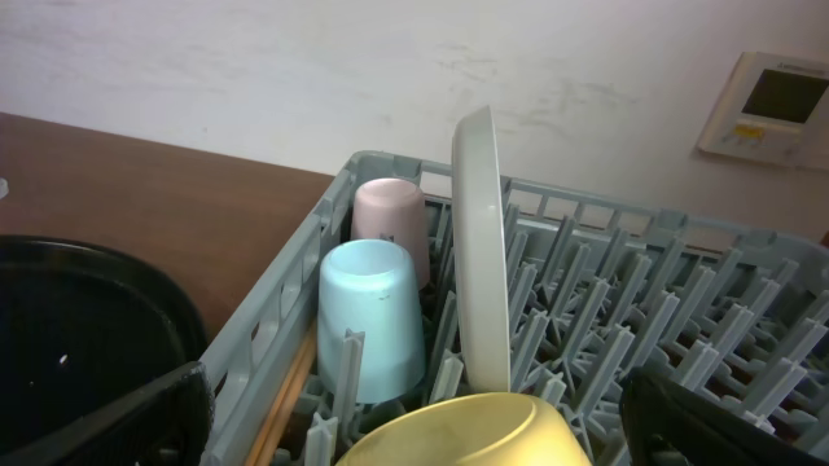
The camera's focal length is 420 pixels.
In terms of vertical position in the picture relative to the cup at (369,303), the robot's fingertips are further down.
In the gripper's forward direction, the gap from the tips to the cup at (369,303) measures 128 millimetres.
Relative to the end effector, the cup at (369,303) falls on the left.
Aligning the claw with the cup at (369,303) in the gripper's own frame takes 24 millimetres left and 65 millimetres down.
